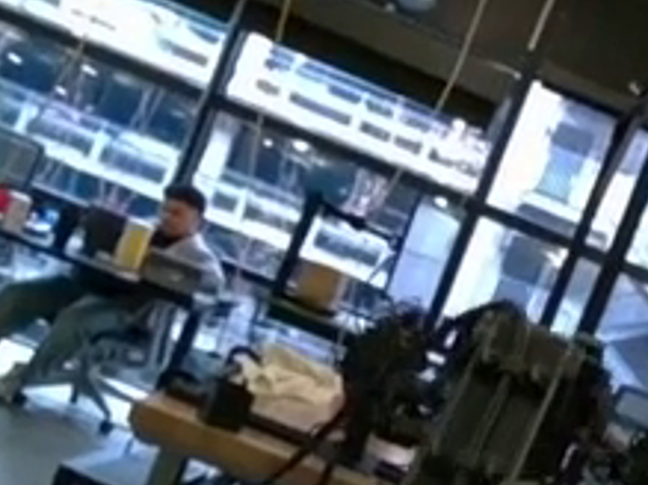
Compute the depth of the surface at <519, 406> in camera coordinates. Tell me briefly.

Roughly 40 cm from the viewpoint.

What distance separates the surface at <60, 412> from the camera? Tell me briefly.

The camera is 448 cm from the surface at <60, 412>.

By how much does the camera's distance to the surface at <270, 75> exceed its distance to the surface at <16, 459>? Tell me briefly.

97 cm behind.

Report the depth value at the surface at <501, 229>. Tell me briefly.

Looks like 450 cm.

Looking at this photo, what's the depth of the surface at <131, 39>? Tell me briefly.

Somewhere near 471 cm.

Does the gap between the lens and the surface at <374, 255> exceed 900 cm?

No

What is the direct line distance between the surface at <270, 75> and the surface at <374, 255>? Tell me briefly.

About 95 cm apart.

